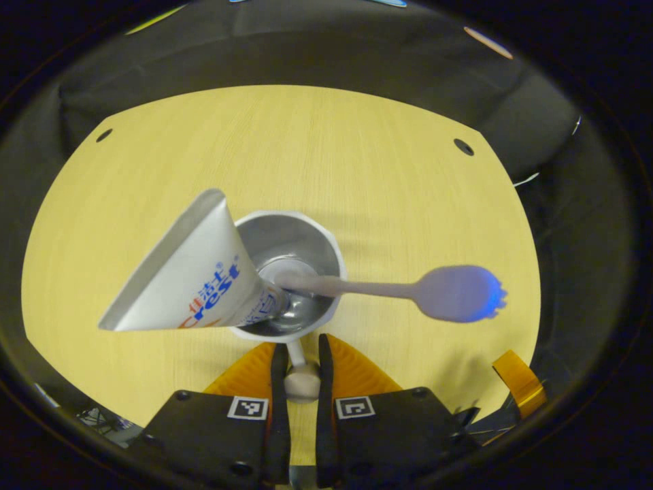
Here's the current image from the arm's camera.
As far as I can tell, the pale wooden desktop at pixel x=303, y=150 is 296 mm from the camera.
In this photo, of pixel x=471, y=165 and pixel x=341, y=382, the more distant one is pixel x=471, y=165.
Depth-wise, of pixel x=392, y=307 and pixel x=451, y=229, the nearer is pixel x=392, y=307.
